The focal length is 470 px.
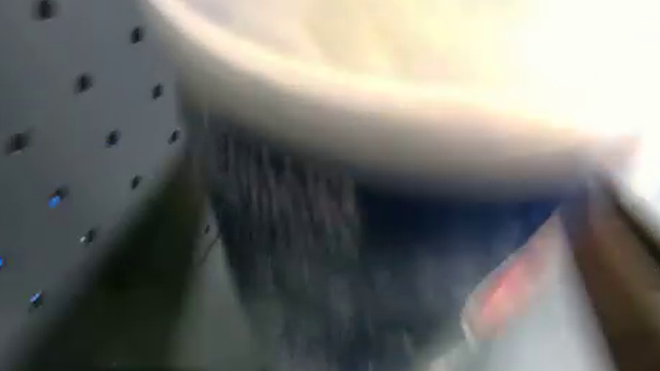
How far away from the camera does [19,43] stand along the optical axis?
132mm

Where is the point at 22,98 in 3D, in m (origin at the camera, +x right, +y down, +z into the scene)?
(-0.088, -0.025, 0.138)

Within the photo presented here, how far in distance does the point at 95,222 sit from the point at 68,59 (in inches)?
2.34

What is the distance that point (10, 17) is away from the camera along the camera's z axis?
12.8cm

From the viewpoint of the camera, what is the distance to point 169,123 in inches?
7.62

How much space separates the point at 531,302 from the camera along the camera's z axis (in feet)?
0.783

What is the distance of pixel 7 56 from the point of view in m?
0.131

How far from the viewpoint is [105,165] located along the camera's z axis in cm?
17.1

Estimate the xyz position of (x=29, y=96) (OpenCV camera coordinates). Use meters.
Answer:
(-0.088, -0.026, 0.140)

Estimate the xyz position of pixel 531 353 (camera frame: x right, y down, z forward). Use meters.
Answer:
(0.097, 0.080, 0.224)

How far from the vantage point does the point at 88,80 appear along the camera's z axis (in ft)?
0.512

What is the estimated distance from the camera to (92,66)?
0.507 feet

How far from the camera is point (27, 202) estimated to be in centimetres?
14.9
